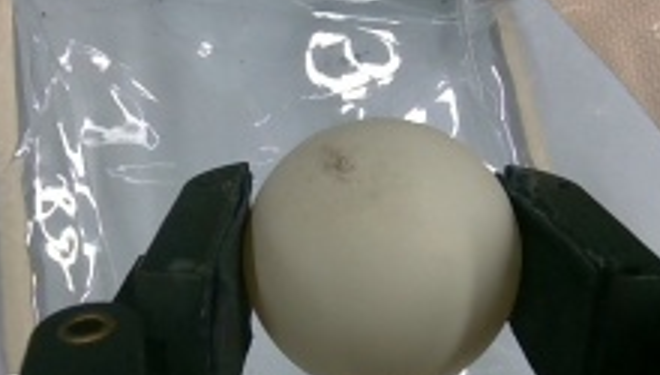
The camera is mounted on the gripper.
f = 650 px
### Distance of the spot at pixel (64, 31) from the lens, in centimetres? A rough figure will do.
around 28 centimetres

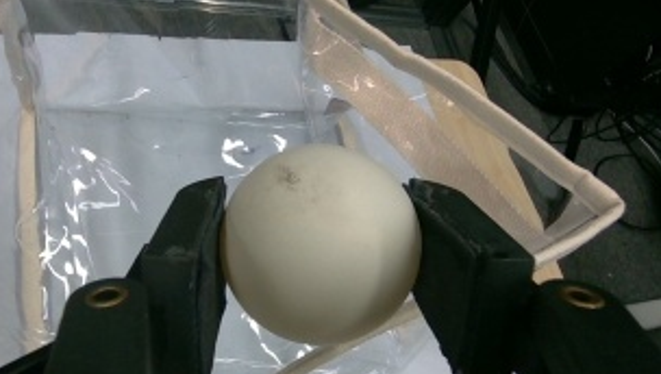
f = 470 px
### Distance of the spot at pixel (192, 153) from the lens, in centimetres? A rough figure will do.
around 34 centimetres

